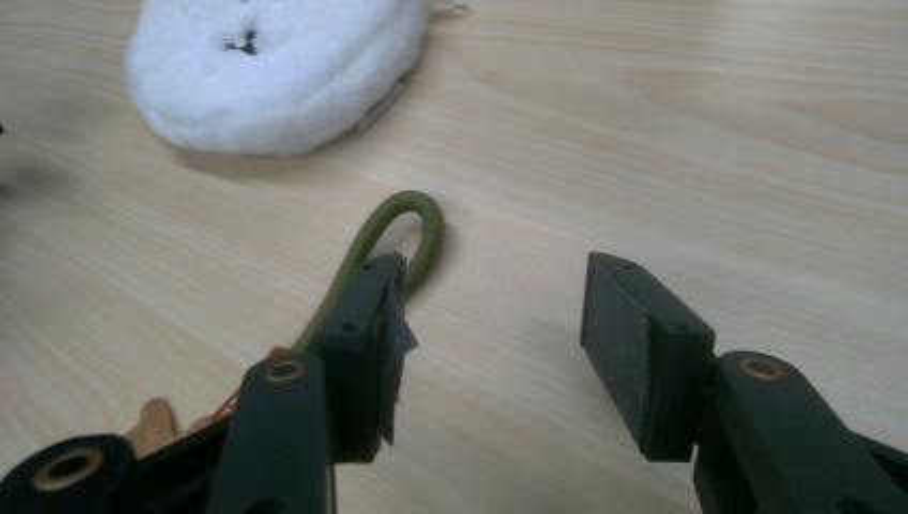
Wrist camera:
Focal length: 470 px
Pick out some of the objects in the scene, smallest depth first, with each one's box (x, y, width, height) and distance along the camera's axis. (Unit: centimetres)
green cord loop: [291, 191, 154, 162]; 14.6 cm
brown leather object: [124, 398, 54, 60]; 15.7 cm
white plush toy: [126, 0, 302, 154]; 18.3 cm

